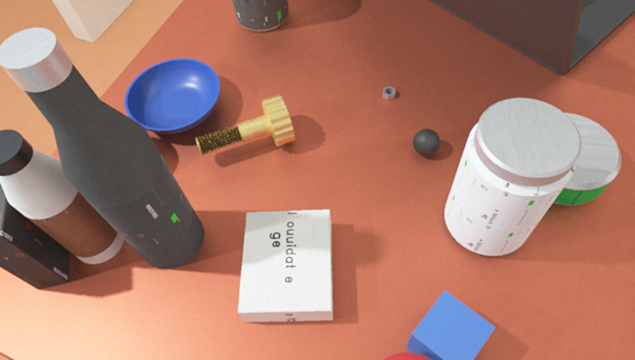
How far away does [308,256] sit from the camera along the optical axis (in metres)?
0.391

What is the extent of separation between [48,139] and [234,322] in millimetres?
1569

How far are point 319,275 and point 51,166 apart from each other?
0.216 m

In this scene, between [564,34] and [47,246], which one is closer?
[47,246]

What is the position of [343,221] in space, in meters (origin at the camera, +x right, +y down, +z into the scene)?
(0.024, 0.038, 0.437)

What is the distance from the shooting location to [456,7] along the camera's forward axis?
555 millimetres

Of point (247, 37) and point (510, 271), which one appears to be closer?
point (510, 271)

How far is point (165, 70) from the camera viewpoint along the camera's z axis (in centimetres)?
52.9

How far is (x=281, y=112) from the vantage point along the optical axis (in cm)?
45.3

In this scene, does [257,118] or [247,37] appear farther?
[247,37]

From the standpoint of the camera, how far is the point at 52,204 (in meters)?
0.348

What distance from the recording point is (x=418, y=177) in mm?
457

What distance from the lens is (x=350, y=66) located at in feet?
1.774

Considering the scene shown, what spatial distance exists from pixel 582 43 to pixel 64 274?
1.874 feet

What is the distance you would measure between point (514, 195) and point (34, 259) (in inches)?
14.44

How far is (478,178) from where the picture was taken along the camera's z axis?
1.095 feet

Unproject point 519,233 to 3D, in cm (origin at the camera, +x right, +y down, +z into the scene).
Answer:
(15.7, 4.2, 37.0)
